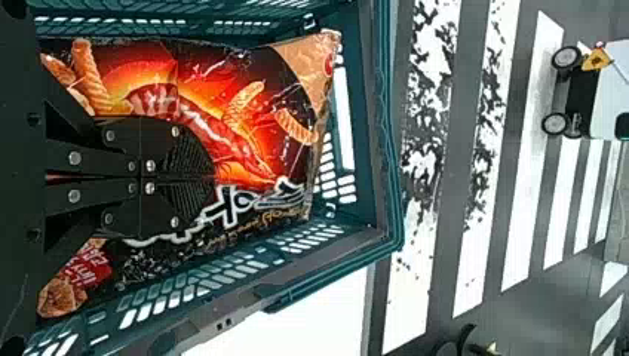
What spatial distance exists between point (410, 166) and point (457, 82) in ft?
2.054

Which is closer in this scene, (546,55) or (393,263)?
(393,263)

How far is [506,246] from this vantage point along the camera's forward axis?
8.562ft

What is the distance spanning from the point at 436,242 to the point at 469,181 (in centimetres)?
47.9

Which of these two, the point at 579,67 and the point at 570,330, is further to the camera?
the point at 570,330

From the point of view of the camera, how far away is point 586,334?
15.495 ft

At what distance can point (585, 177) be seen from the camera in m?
3.653

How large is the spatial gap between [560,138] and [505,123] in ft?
3.922

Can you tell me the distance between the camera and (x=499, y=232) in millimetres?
2486

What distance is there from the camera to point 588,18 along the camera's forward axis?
3.032m

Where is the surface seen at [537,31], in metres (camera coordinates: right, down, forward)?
(1.706, -1.108, 2.437)

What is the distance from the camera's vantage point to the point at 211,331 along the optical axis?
180 mm

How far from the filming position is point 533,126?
8.591ft

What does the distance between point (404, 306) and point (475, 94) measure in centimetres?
137.5

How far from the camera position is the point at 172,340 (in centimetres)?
17.0

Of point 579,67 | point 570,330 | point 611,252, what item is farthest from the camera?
point 611,252

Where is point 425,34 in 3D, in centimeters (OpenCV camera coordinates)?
(56.9, -73.2, 165.1)
